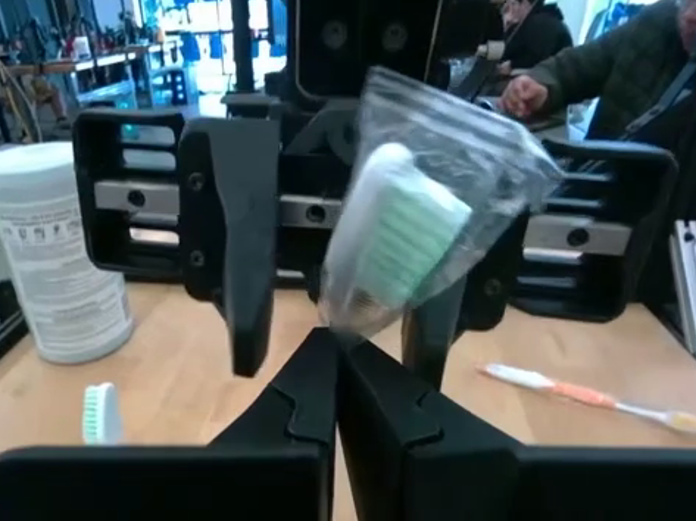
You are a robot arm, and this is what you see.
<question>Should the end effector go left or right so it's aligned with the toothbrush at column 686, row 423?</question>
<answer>Right, judging by the image.</answer>
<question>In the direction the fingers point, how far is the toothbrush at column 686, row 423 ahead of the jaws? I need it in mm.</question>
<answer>Roughly 227 millimeters.</answer>
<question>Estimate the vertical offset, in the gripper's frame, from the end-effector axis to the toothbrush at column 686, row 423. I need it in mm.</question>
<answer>Shift 205 millimeters down.</answer>
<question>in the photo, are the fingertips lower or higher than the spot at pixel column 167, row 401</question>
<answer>The fingertips are higher in the photo.</answer>
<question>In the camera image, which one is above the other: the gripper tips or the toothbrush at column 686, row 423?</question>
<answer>In the camera image, the gripper tips are above the toothbrush at column 686, row 423.</answer>
